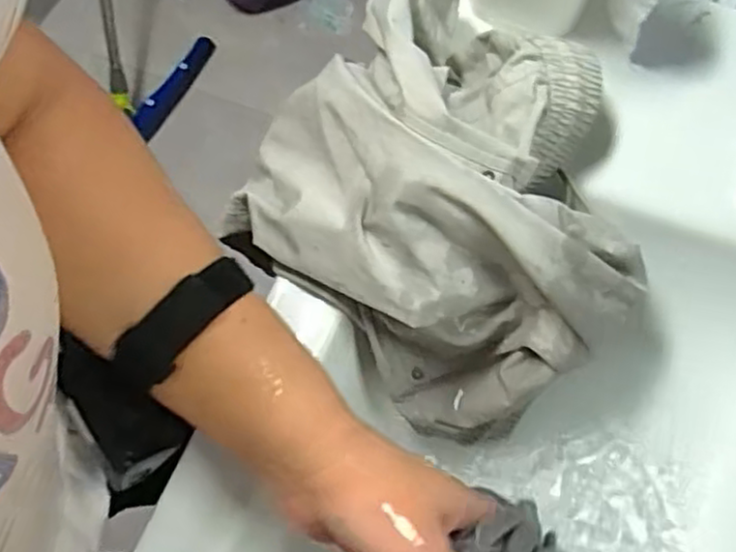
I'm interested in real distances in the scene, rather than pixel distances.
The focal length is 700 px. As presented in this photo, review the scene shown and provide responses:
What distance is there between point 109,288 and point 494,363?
0.876ft

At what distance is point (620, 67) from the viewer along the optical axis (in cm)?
51.8

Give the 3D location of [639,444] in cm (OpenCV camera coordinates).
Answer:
(20.6, 12.7, 52.9)

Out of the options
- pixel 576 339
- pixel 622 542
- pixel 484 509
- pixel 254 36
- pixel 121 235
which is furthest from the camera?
pixel 254 36

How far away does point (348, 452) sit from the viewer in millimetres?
341

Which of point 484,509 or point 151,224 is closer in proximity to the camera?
point 151,224

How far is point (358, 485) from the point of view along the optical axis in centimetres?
33.9

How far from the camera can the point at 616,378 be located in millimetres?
535

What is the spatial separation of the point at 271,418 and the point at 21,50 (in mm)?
190

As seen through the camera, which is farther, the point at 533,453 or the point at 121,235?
the point at 533,453

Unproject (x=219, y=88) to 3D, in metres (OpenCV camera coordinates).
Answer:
(-0.316, -0.405, 1.517)

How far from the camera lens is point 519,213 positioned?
39.4 centimetres

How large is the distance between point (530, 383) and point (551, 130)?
167mm

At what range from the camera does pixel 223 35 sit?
62.70 inches

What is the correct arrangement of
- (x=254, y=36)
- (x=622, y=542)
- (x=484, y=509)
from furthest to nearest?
1. (x=254, y=36)
2. (x=622, y=542)
3. (x=484, y=509)

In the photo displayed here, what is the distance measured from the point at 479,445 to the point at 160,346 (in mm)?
281

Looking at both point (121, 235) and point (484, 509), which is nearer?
point (121, 235)

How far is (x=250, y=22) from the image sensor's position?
5.244ft

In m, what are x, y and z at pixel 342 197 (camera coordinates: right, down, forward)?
(-0.015, -0.050, 0.447)

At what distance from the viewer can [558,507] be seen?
0.52 metres

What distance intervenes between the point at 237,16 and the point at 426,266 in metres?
1.37

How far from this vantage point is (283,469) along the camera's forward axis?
35.1 cm

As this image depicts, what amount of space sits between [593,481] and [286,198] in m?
0.30
